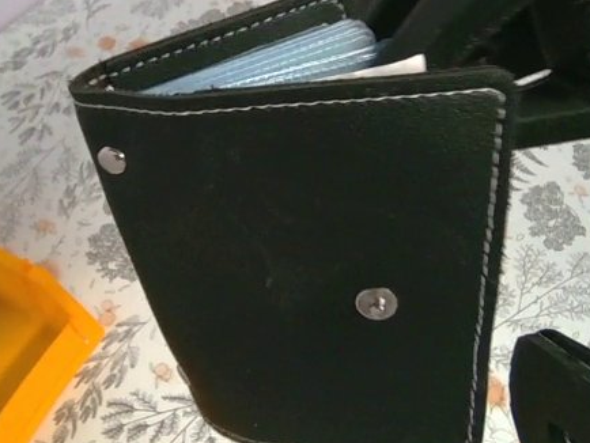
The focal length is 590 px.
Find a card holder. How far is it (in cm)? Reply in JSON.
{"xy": [306, 185], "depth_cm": 11.6}
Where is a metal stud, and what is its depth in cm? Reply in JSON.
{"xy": [110, 158], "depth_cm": 12.3}
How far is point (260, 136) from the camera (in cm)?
11.3
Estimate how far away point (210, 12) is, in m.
0.693
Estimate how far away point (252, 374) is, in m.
0.146
